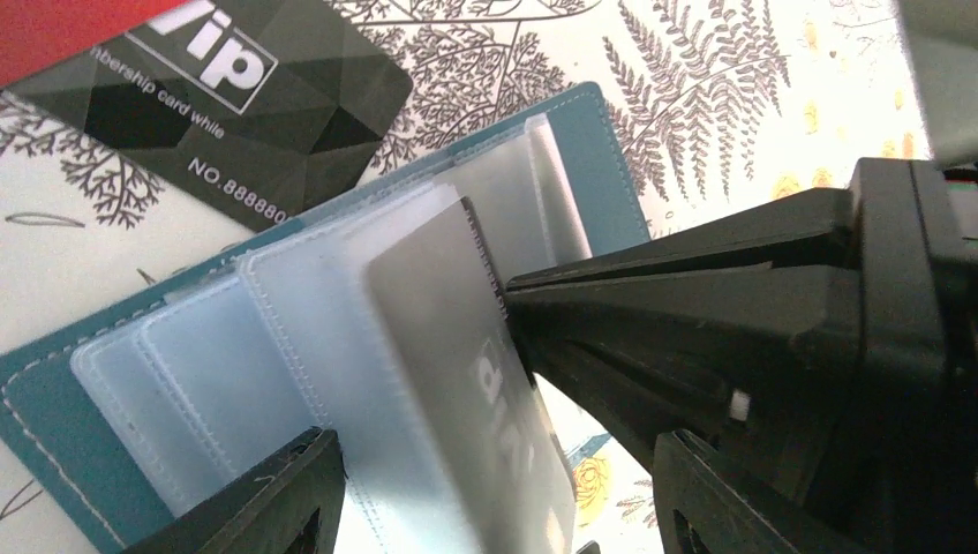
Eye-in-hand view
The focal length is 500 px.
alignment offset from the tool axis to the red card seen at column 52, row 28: left 78 millimeters, up 74 millimeters
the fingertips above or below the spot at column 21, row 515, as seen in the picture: above
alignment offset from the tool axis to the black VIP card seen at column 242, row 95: left 54 millimeters, up 62 millimeters
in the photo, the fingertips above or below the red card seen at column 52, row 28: below
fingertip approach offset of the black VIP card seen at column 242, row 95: 37 millimeters
